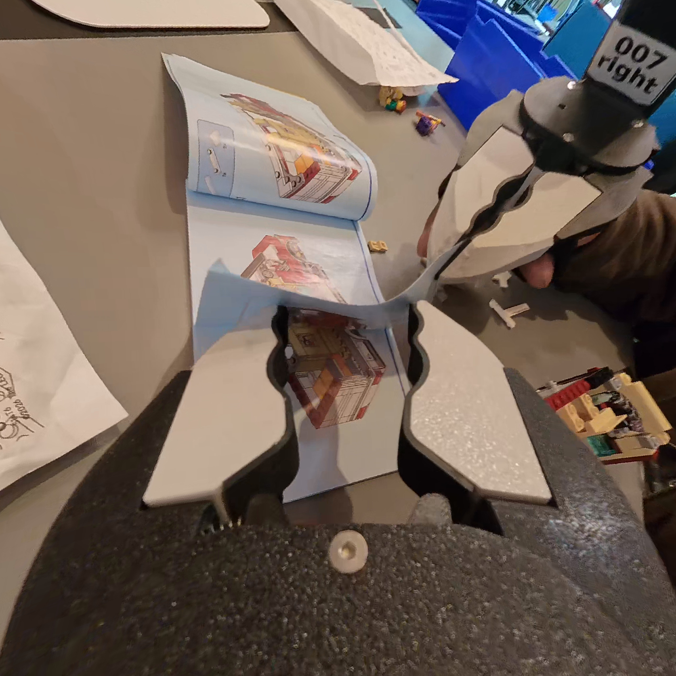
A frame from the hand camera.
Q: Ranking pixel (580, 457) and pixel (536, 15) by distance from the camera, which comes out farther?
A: Pixel (536, 15).
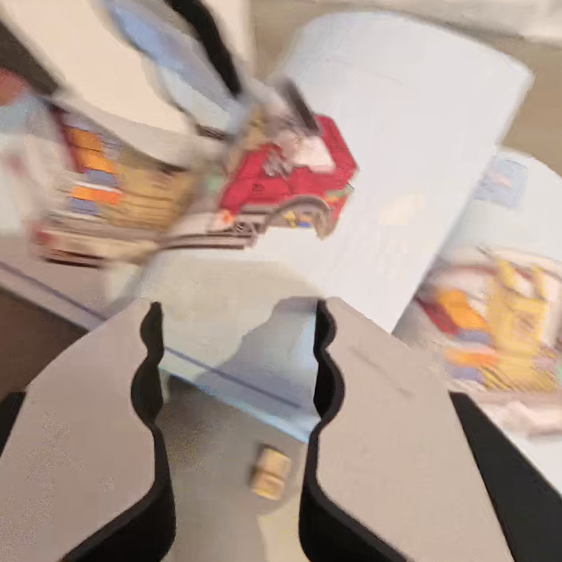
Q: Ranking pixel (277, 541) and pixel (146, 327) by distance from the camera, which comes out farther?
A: Pixel (277, 541).
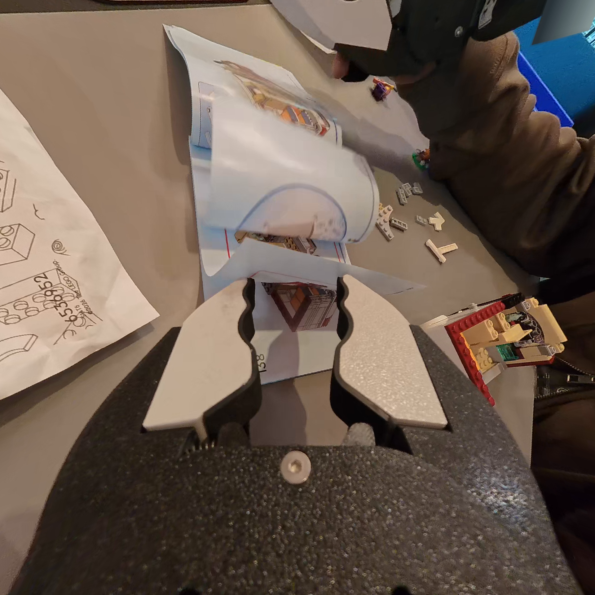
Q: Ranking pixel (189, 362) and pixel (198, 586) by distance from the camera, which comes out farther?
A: Pixel (189, 362).
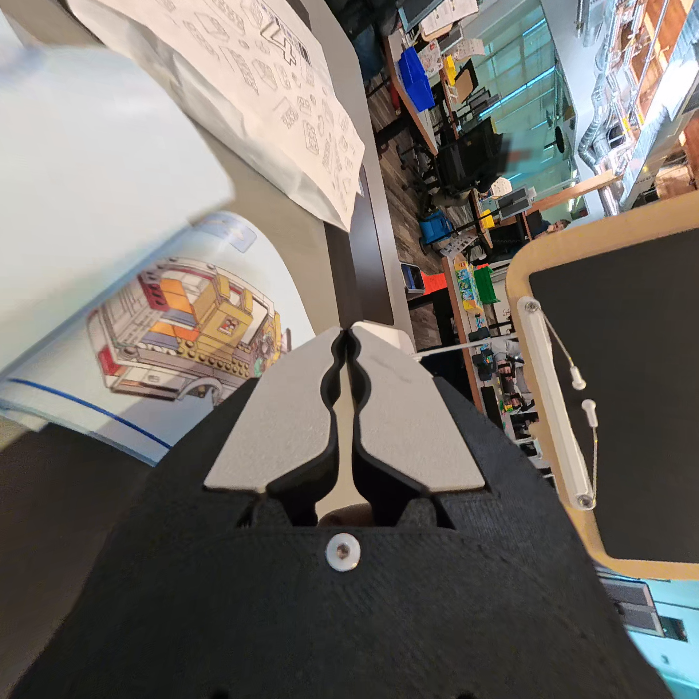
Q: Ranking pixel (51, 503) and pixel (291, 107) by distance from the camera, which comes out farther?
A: Pixel (291, 107).
